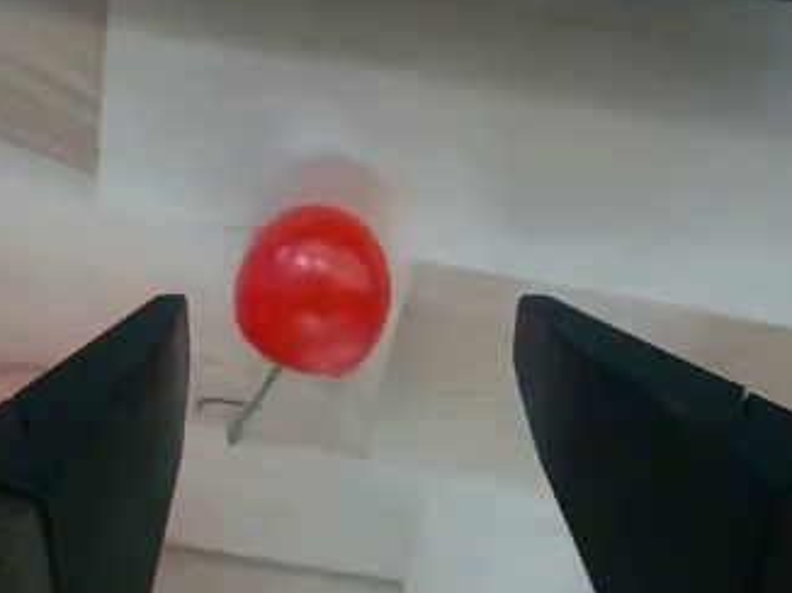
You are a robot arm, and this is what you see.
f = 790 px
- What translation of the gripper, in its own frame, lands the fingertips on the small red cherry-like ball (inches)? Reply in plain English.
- Roughly 0.3 in to the left, 0.1 in up and 0.3 in forward.
